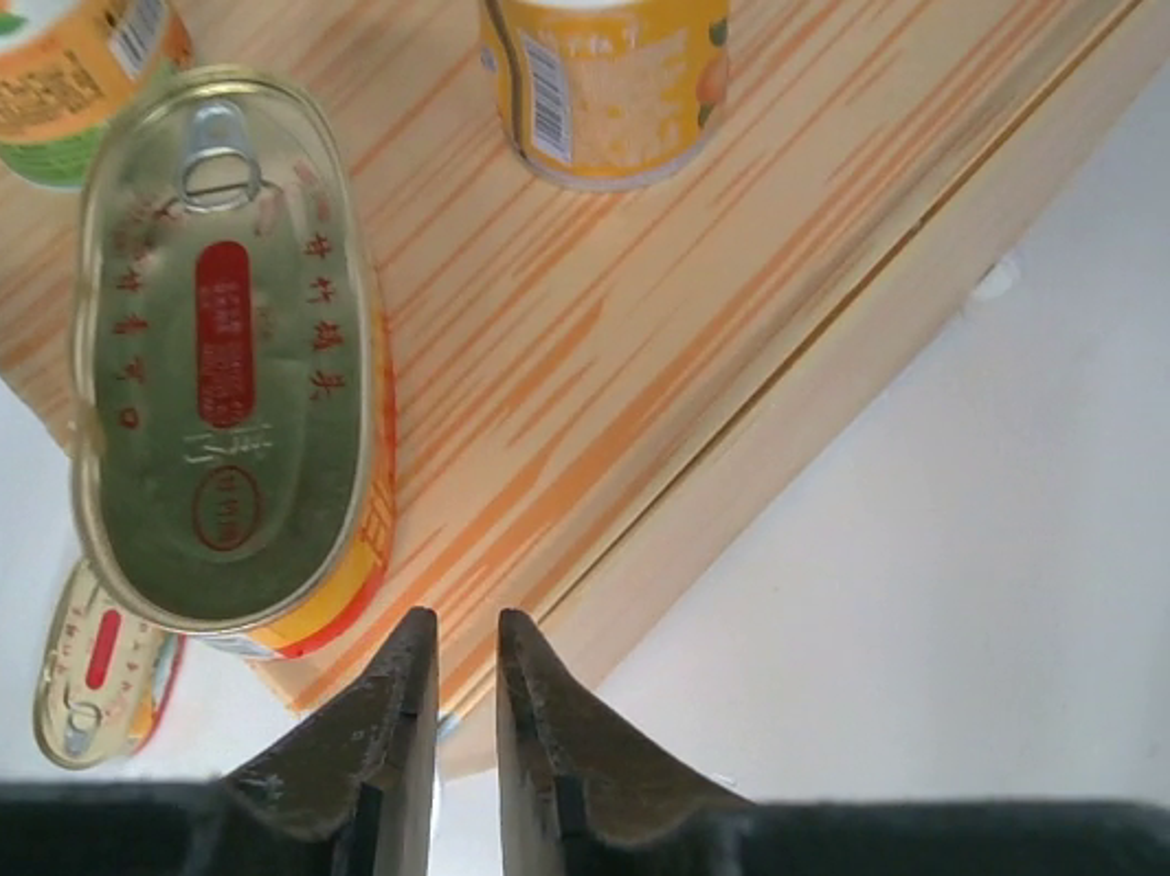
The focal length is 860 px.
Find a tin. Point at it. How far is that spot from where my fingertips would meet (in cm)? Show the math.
Where the fingertips would meet: at (463, 623), depth ≈ 14.9 cm
Tin: at (611, 86), depth ≈ 19.9 cm
Ahead = object depth − fingertip depth = 19.9 − 14.9 = 5.0 cm
Right of the fingertips ≈ 3.4 cm
Down from the fingertips ≈ -11.9 cm
Total distance = √(ahead² + right² + down²) = √(5.0² + 3.4² + (-11.9)²) = 13.3 cm
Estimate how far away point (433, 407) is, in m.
0.229
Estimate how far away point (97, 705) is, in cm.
52.7
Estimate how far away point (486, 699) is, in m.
0.213
